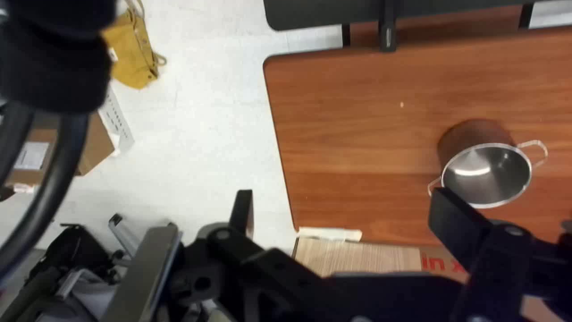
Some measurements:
> Which is nearer to us in this shot, the spot at pixel column 117, row 141 or the pot?
The pot
